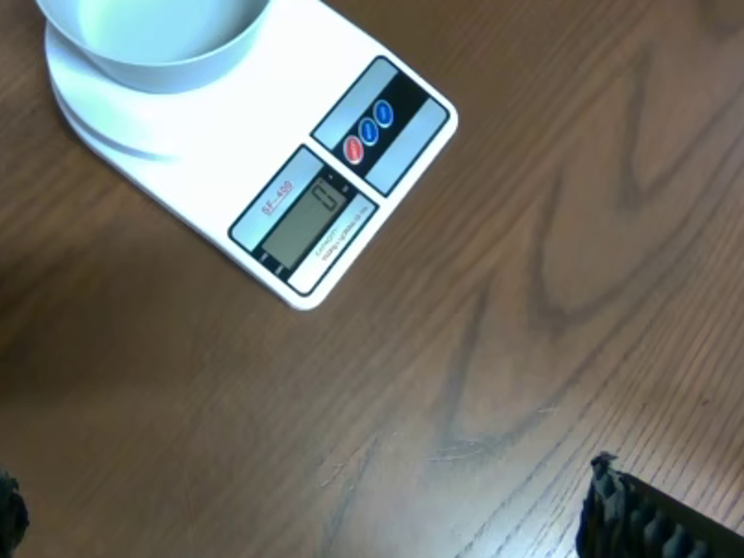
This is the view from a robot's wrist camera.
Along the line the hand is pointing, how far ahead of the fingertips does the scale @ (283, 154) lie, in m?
0.259
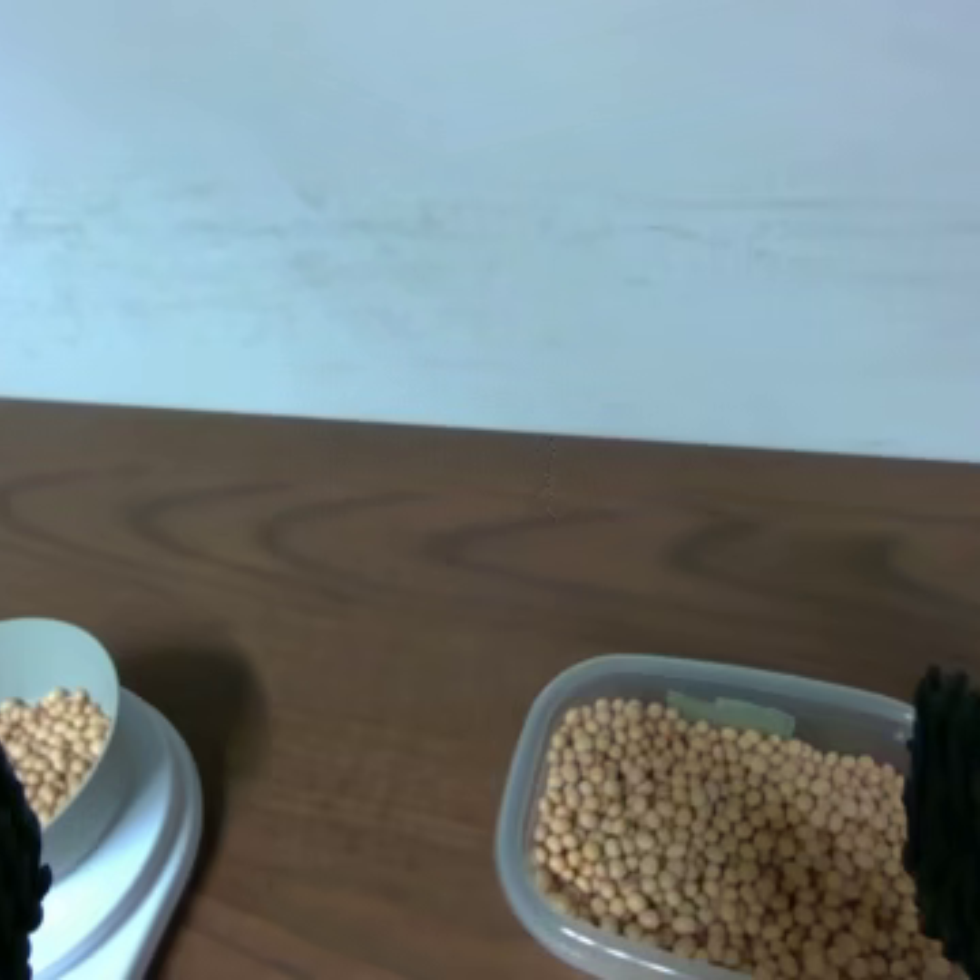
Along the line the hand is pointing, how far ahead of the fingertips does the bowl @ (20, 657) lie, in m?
0.255
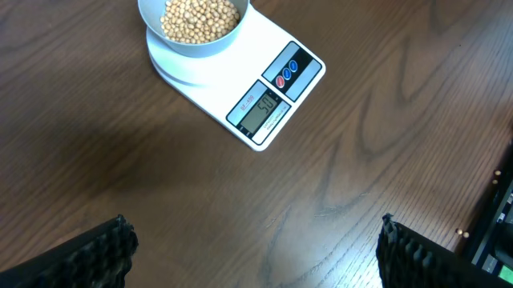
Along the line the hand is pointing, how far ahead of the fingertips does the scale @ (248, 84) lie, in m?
0.259
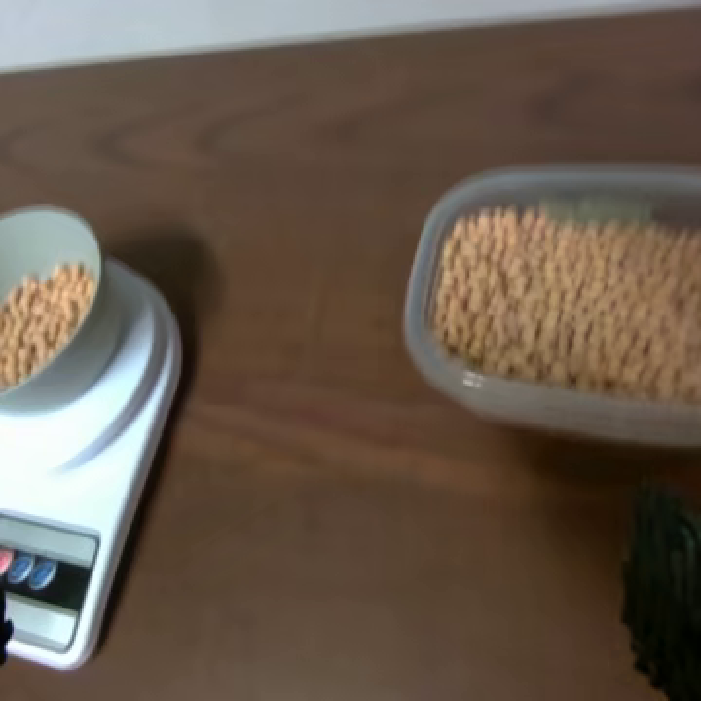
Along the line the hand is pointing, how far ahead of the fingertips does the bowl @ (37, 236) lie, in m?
0.288
